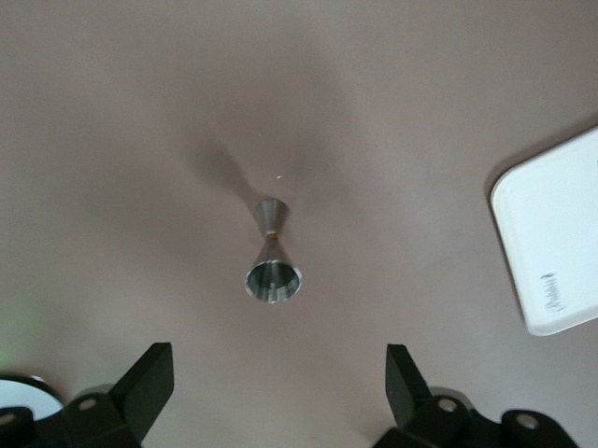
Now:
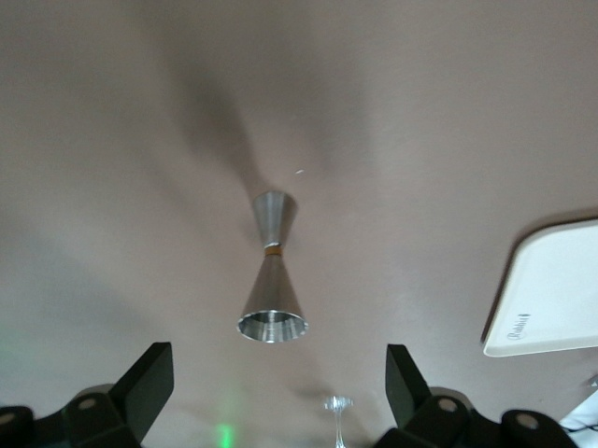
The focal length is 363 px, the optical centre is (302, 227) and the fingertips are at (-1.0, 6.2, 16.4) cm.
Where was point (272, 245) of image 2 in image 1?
[270, 233]
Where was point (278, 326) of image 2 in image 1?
[282, 290]
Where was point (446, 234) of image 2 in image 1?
[421, 203]
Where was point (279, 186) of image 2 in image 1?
[269, 193]
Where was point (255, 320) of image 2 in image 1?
[258, 285]
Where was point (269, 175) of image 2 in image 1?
[258, 186]
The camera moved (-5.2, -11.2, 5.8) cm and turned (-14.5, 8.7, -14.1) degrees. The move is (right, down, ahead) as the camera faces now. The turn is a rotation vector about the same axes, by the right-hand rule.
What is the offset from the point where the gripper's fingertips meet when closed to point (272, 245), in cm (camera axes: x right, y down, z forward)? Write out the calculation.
Same point in image 1: (270, 233)
Lens distortion: small
With the camera's turn undone = (270, 233) rotated by (14.5, -8.7, 14.1) degrees = (223, 124)
Parallax in y = 124 - 245 = -121 px
Pixels from centre = 124 - 227 = -103 px
Depth = (focal length * move down - pixels from centre * move ahead) / parallax = (363 * (-11.2) - (-103) * 5.8) / (-121) = (-4065.6 - (-597.4)) / (-121) = -3468.2 / (-121) = 28.7 cm
Right of the camera = (x - centre x) * depth / focal length = (272 - 302) * 28.7 / 363 = -2.4 cm
Down from the camera = (y - centre y) * depth / focal length = (245 - 227) * 28.7 / 363 = 1.4 cm
From the fingertips = (right, down, depth) - fingertips = (-2.4, 1.4, 28.7) - (-1.0, 6.2, 16.4) = (-1.4, -4.8, 12.3) cm
Is that point where the fingertips would close? no
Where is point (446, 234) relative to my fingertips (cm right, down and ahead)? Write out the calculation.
Same point in image 1: (421, 203)
Lens distortion: small
With the camera's turn undone = (421, 203) rotated by (14.5, -8.7, 14.1) degrees = (380, 135)
Parallax in y = 135 - 234 = -99 px
Pixels from centre = 135 - 227 = -92 px
Depth = (focal length * move down - pixels from centre * move ahead) / parallax = (363 * (-11.2) - (-92) * 5.8) / (-99) = (-4065.6 - (-533.6)) / (-99) = -3532 / (-99) = 35.7 cm
Right of the camera = (x - centre x) * depth / focal length = (446 - 302) * 35.7 / 363 = 14.2 cm
Down from the camera = (y - centre y) * depth / focal length = (234 - 227) * 35.7 / 363 = 0.7 cm
From the fingertips = (right, down, depth) - fingertips = (14.2, 0.7, 35.7) - (-1.0, 6.2, 16.4) = (15.2, -5.5, 19.3) cm
Is that point where the fingertips would close? no
